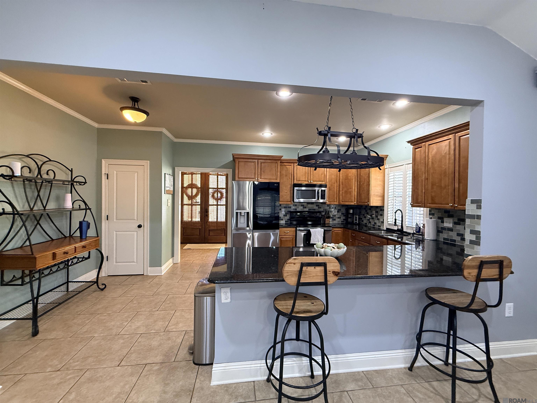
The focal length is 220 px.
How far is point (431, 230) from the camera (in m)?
3.105
